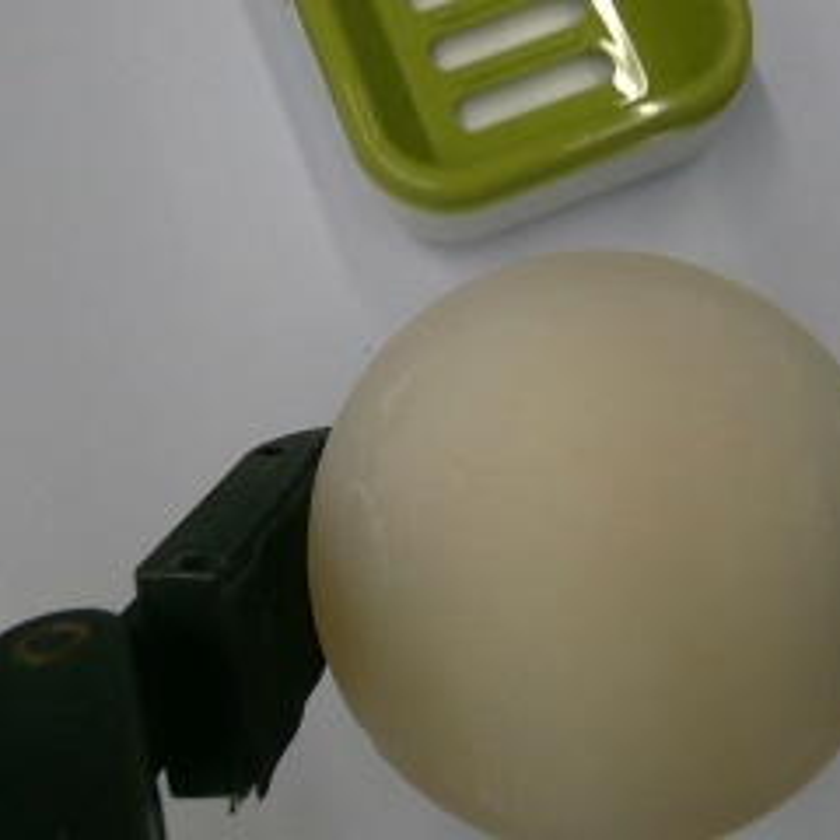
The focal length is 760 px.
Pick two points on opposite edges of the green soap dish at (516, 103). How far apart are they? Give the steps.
Physical size ≈ 8.2 cm
Opposite edges: (341, 119), (715, 119)
Apparent size = 715 − 341 = 374 px
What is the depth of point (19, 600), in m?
0.187
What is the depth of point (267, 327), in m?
0.194
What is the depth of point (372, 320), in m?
0.195
